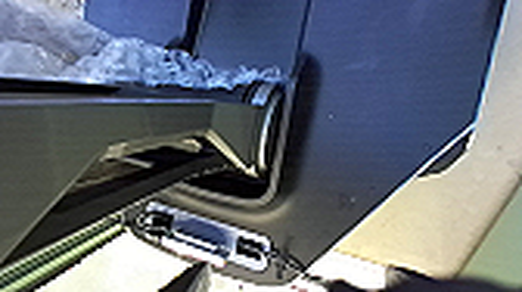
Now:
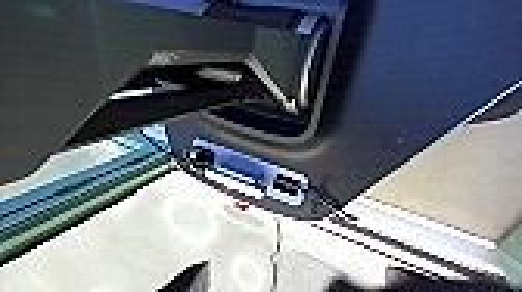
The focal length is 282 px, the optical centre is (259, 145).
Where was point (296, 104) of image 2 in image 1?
[256, 169]
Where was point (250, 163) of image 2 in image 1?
[206, 225]
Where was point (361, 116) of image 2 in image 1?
[318, 176]
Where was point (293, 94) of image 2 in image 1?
[252, 160]
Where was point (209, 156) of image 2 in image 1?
[166, 221]
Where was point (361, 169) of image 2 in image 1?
[322, 228]
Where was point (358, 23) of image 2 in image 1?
[309, 92]
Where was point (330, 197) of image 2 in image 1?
[294, 259]
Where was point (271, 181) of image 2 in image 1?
[234, 246]
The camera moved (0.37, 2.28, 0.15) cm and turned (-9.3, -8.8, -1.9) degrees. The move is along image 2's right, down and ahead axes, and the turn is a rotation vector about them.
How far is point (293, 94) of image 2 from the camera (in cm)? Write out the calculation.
Same point in image 1: (252, 160)
Lens distortion: small
Corrected for the turn = (252, 160) rotated by (9.3, 8.8, 1.9) degrees = (296, 114)
Parallax in y = 114 - 94 = 20 px
Pixels from centre = 114 - 145 = -31 px
Depth = (focal length · move down - pixels from centre · move ahead) / parallax = (282 · 2.28 - (-31) · 0.15) / 20 = (642.96 - (-4.65)) / 20 = 647.61 / 20 = 32.4 cm
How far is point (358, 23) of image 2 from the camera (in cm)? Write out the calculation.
Same point in image 1: (309, 92)
Lens distortion: small
Corrected for the turn = (309, 92) rotated by (9.3, 8.8, 1.9) degrees = (362, 42)
Parallax in y = 42 - 23 = 19 px
Pixels from centre = 42 - 145 = -103 px
Depth = (focal length · move down - pixels from centre · move ahead) / parallax = (282 · 2.28 - (-103) · 0.15) / 19 = (642.96 - (-15.45)) / 19 = 658.41 / 19 = 34.7 cm
